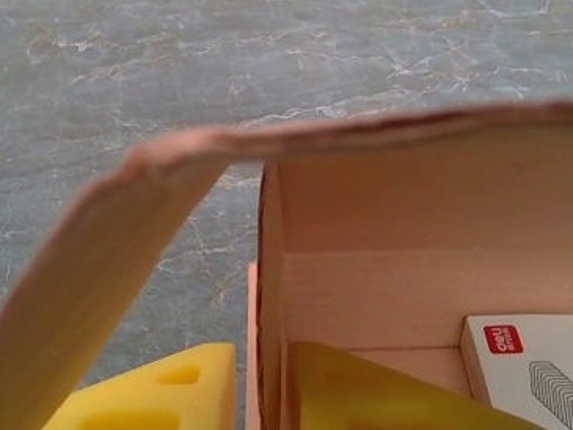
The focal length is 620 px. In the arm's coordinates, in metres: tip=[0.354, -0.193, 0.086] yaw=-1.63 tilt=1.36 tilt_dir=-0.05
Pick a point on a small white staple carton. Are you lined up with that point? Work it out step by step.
Small white staple carton: pixel (551, 386)
Going straight down, the gripper lands: below the image
Gap right in the image ≈ 0.070 m
Gap up in the image ≈ 0.031 m
Image right, in the arm's axes = (cos(yaw), sin(yaw)) = (cos(-1.63), sin(-1.63)) = (-0.059, -0.998)
Image up, in the arm's axes = (-sin(yaw), cos(yaw)) = (0.998, -0.059)
Move = gap right × image right + gap up × image up = 0.070 × (-0.059, -0.998) + 0.031 × (0.998, -0.059) = (0.027, -0.072) m
New position = tip + move = (0.354, -0.193) + (0.027, -0.072) = (0.381, -0.265) m
Distance to move = √(0.027² + (-0.072)²) = 0.077 m
Lined up (within 0.02 m)? 0.077 ≥ 0.02, so no
